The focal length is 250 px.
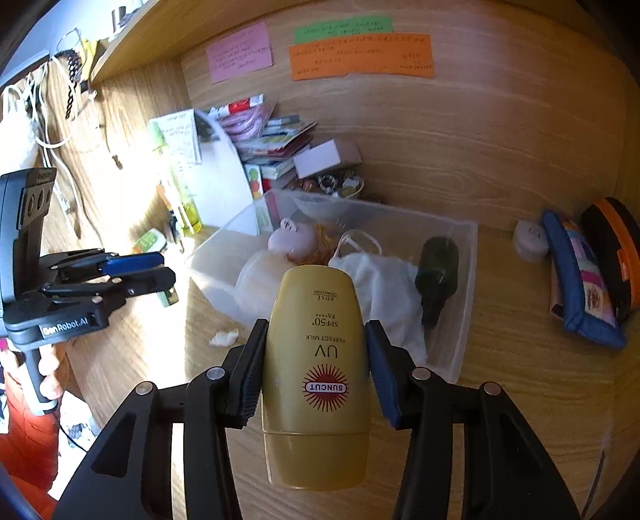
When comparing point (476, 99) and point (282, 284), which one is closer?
point (282, 284)

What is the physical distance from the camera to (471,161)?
26.9 centimetres

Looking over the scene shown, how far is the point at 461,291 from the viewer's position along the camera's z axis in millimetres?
192

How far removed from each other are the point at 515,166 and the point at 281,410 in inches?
14.77

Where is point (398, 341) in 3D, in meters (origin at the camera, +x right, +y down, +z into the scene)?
(0.063, 0.059, 0.177)

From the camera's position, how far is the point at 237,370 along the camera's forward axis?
81mm

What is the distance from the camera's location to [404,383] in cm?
7.3

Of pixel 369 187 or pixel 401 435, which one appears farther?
pixel 369 187

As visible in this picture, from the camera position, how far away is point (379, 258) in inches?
8.20

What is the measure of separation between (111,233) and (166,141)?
0.656 feet

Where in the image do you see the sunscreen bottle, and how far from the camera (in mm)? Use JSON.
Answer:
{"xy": [316, 360], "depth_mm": 92}

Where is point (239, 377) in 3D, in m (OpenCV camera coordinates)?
(-0.027, 0.039, 0.077)

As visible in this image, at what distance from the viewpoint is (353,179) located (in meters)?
0.337

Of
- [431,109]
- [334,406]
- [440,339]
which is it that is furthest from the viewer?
[431,109]

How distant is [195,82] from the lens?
0.353 metres

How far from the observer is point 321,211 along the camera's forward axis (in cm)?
30.1

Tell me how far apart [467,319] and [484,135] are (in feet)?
0.857

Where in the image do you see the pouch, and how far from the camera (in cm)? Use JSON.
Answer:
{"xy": [384, 280], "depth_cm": 18.5}

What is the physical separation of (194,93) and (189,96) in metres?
0.019
